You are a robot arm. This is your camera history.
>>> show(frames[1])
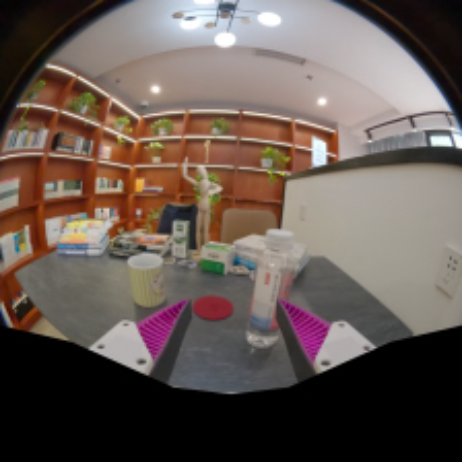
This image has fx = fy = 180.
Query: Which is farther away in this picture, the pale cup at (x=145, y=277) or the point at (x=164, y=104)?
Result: the point at (x=164, y=104)
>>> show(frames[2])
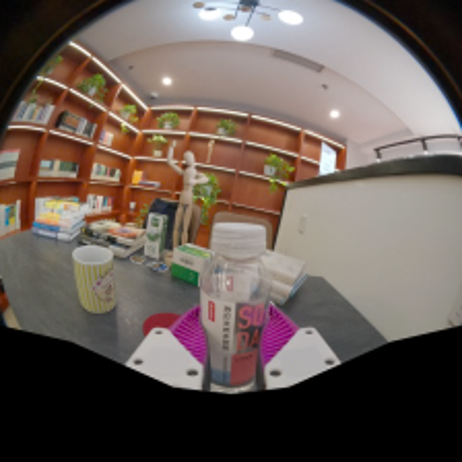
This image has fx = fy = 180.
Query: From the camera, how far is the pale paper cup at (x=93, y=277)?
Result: approx. 20 cm
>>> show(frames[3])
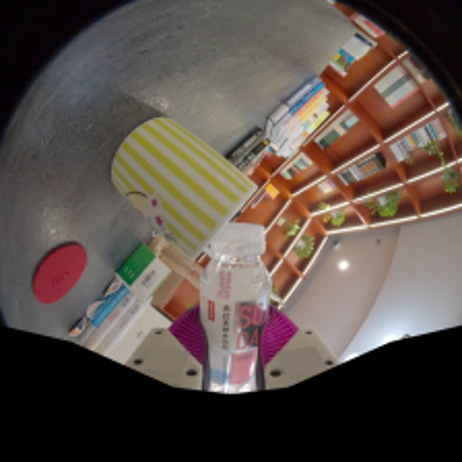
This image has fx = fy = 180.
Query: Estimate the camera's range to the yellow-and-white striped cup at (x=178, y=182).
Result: approx. 10 cm
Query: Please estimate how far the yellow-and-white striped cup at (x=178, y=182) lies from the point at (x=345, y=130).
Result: approx. 181 cm
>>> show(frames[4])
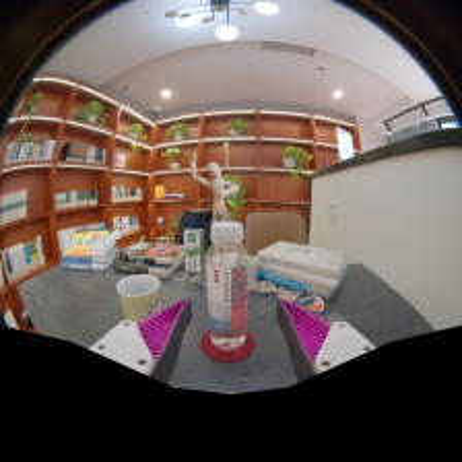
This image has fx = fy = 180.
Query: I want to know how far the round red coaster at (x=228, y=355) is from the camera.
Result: approx. 22 cm
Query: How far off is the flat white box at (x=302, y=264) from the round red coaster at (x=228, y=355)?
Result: approx. 28 cm
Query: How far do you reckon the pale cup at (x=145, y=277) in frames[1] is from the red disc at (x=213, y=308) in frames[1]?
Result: approx. 15 cm
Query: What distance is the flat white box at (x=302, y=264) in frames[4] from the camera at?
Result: approx. 41 cm
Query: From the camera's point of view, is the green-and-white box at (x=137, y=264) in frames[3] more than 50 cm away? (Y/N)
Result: N
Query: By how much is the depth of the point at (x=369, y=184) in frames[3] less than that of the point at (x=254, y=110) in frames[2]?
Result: 63 cm
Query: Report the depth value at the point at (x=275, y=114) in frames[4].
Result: approx. 213 cm
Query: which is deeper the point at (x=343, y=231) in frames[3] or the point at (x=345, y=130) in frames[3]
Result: the point at (x=343, y=231) in frames[3]
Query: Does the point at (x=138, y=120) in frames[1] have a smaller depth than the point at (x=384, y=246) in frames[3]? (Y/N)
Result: N
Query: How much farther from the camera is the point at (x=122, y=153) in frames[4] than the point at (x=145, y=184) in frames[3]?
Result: 193 cm
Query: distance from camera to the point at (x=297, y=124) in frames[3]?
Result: approx. 40 cm
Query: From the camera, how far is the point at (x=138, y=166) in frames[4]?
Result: approx. 246 cm
